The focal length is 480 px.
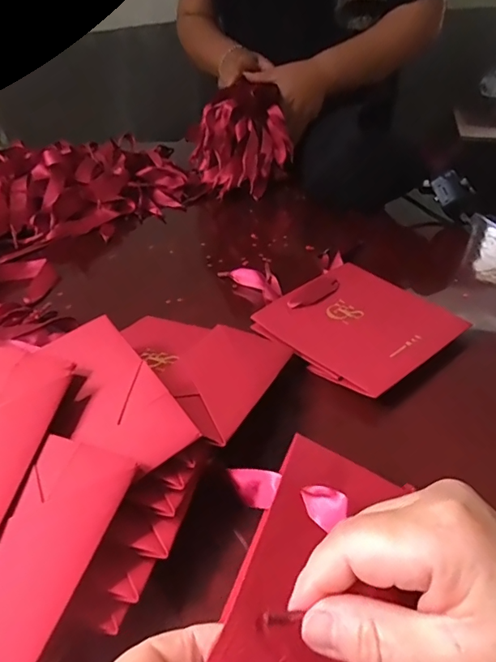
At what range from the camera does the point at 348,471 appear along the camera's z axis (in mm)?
256

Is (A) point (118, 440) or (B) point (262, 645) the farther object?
(A) point (118, 440)

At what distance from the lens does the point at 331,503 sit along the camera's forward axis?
22.5 cm

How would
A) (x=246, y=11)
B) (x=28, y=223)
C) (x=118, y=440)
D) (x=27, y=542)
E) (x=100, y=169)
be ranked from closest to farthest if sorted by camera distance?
(x=27, y=542) < (x=118, y=440) < (x=28, y=223) < (x=100, y=169) < (x=246, y=11)

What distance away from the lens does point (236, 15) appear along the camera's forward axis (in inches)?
37.69

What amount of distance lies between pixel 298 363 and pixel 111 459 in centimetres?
18.8

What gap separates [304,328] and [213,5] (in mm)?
895

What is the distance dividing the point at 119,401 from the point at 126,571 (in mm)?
92

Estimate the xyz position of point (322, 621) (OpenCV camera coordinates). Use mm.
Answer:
(27, 105, 173)

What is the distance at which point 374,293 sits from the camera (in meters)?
0.457

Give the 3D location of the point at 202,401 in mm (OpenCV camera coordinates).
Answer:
(-29, 45, 303)

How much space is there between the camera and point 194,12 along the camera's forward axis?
3.346ft

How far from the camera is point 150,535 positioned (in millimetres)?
243

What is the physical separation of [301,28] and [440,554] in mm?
957

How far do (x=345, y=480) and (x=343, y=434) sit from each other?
4.37 inches

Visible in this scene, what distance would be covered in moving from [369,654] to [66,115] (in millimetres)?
2697

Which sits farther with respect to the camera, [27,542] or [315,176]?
[315,176]

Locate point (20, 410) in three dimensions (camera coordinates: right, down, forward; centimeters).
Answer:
(-12.8, 4.5, 26.7)

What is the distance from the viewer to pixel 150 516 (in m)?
0.249

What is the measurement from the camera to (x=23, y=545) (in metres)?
0.224

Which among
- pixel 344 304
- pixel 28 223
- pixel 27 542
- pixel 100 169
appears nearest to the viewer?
pixel 27 542

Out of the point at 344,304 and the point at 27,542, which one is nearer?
the point at 27,542

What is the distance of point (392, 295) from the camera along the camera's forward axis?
454mm
